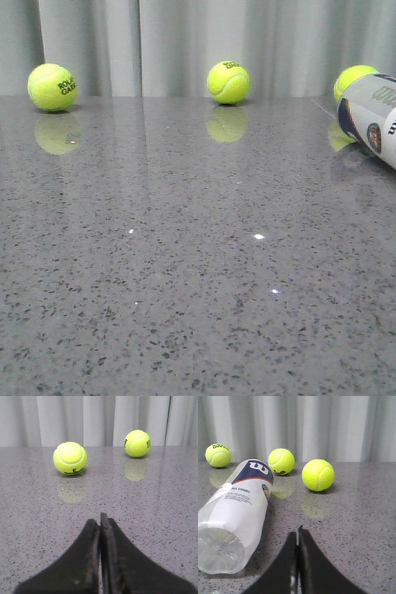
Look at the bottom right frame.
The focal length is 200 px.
width of the tennis can near (232, 515) in scene (mm):
70
camera-to-tennis can near (232, 515) distance (mm):
203
